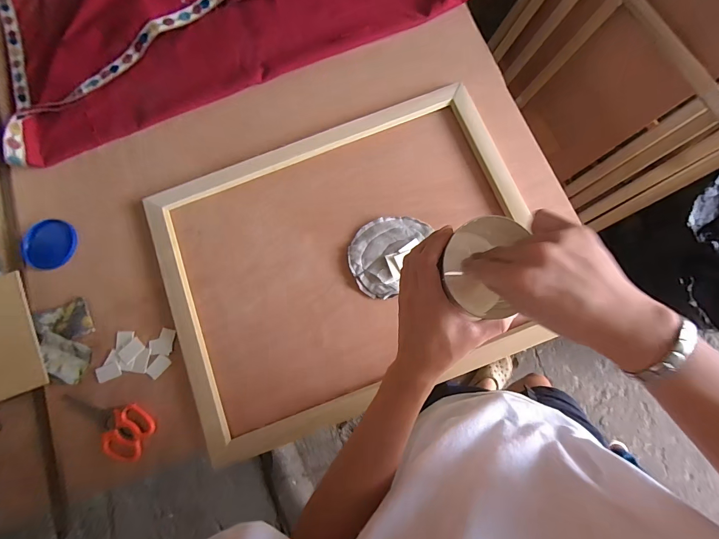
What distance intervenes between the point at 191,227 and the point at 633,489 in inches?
29.35

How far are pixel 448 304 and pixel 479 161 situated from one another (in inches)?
16.79

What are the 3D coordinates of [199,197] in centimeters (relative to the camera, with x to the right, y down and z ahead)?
(-31.7, -14.4, 68.8)

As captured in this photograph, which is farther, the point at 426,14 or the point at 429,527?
the point at 426,14

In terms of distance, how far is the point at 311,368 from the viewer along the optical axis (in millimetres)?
600

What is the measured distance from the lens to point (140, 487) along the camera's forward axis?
49.64 inches

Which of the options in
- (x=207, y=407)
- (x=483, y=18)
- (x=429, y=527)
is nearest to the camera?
(x=429, y=527)

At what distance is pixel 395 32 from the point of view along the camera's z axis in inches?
28.96

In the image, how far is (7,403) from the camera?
0.623m

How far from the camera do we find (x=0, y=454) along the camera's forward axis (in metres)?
0.608

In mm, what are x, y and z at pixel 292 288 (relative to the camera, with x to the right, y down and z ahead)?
(-124, 35, 633)

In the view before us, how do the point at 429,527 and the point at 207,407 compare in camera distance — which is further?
the point at 207,407

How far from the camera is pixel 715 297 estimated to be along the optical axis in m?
0.988

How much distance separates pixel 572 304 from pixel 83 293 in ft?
2.600

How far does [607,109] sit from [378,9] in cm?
89.5

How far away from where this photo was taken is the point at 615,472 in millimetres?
326

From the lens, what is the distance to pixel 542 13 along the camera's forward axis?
110.3 cm

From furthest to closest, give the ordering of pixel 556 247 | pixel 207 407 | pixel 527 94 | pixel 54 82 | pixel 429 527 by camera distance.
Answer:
1. pixel 527 94
2. pixel 54 82
3. pixel 207 407
4. pixel 429 527
5. pixel 556 247

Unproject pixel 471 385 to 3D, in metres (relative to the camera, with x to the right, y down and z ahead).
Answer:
(0.416, 0.429, 1.229)

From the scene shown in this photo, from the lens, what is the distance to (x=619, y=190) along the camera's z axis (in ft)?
3.589

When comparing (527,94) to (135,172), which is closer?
(135,172)

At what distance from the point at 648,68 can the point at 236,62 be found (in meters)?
1.159

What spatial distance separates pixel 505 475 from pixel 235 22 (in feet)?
3.175
